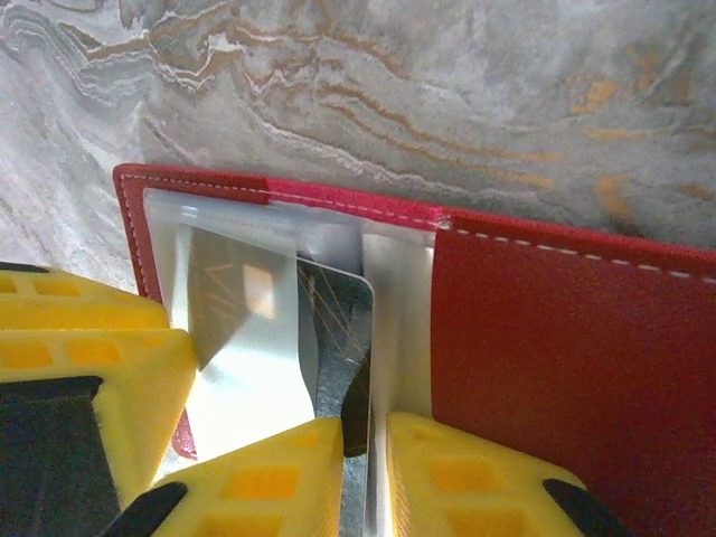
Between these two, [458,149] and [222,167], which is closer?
[458,149]

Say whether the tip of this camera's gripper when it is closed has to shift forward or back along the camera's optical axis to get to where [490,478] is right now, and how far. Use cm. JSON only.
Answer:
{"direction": "back", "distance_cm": 2.5}

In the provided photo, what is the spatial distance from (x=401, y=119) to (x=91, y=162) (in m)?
0.12

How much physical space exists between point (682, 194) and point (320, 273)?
57 millimetres

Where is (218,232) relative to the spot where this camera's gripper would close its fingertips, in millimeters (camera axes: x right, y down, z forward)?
(-33, -44, 5)

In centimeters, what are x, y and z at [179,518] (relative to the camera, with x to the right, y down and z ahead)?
(-2.3, 3.2, 5.6)

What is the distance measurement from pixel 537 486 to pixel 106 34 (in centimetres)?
14.0

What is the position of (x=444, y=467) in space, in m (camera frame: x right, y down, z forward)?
(0.014, 0.032, 0.071)

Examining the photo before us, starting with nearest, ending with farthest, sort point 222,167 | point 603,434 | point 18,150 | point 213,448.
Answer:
point 603,434 → point 222,167 → point 213,448 → point 18,150

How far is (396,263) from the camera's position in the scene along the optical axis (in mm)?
76

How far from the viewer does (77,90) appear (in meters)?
0.13

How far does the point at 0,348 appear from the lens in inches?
3.22

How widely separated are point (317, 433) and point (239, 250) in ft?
0.14

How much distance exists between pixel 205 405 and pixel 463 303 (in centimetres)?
8.8

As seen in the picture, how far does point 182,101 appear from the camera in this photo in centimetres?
10.4

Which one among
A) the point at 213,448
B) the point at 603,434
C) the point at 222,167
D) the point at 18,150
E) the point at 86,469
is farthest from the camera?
the point at 18,150

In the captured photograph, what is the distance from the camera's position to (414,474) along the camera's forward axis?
0.07 meters

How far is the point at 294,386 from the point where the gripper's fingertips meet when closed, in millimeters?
19

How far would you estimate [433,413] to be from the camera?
0.268 feet

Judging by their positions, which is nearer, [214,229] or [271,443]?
[271,443]

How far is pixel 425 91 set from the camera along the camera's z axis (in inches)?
2.68

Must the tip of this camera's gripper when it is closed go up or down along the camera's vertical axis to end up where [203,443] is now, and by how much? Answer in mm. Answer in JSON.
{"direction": "down", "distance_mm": 19}

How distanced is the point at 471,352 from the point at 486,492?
21mm

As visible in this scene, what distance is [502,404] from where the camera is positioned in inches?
2.82

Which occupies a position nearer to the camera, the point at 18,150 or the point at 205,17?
the point at 205,17

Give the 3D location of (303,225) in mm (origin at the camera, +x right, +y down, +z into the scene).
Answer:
(-11, -8, 83)

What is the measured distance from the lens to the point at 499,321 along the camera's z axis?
6.8 centimetres
